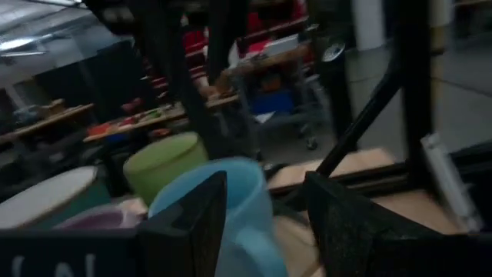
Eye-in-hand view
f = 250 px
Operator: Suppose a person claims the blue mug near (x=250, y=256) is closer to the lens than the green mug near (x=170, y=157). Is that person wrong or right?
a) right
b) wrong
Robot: a)
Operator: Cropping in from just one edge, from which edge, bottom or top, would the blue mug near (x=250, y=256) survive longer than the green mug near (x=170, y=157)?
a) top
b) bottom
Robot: a)
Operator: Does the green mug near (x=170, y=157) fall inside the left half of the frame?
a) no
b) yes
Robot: b)
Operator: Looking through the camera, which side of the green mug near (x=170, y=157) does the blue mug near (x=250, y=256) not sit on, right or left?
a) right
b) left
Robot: b)
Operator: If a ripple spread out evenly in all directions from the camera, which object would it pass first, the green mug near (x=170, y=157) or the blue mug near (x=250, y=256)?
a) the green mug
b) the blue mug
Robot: b)
